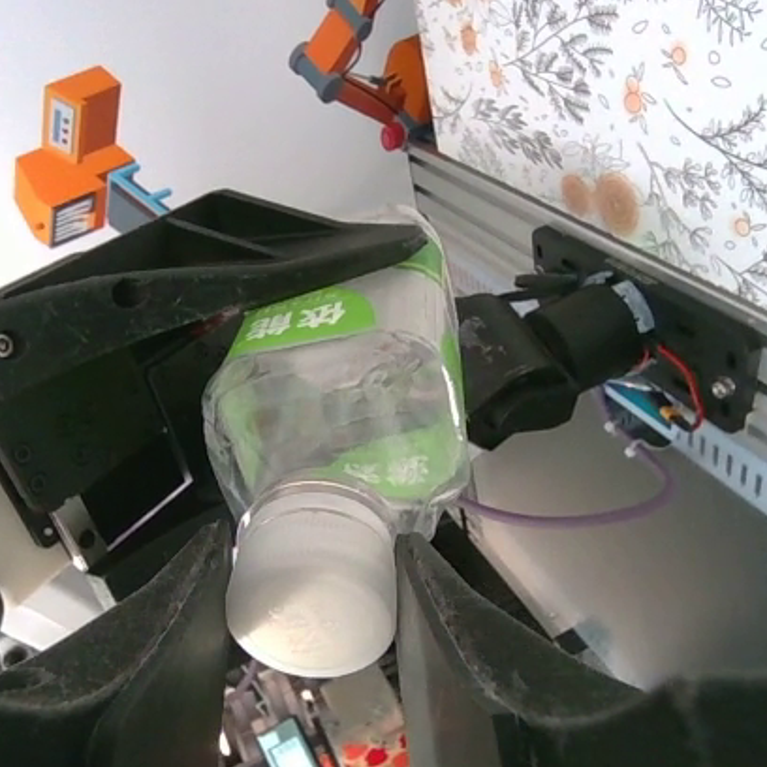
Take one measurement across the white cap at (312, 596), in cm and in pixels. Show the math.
True size ≈ 3.5 cm
Opposite edges: (312, 491), (312, 675)
Size in the image = 675 - 491 = 184 px
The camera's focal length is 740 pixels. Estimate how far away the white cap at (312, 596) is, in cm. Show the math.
Distance = focal length * true size / size in the image = 740 * 3.5 / 184 = 14.1 cm
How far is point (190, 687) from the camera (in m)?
0.096
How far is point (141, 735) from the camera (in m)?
0.071
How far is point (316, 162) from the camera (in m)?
0.678
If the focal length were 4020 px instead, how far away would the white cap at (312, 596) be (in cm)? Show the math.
Distance = focal length * true size / size in the image = 4020 * 3.5 / 184 = 76.5 cm
